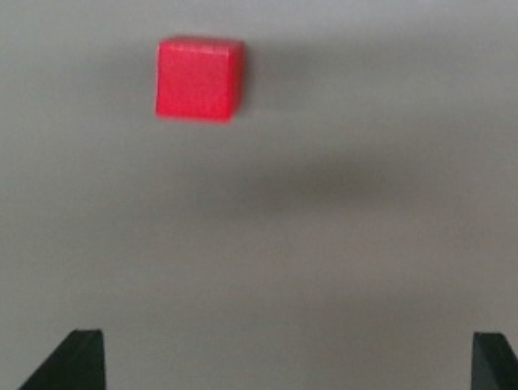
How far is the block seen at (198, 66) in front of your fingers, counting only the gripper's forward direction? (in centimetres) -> 24.1 centimetres
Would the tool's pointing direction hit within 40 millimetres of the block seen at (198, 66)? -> no
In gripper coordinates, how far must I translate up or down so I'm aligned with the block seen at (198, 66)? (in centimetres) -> up: 6.9 centimetres
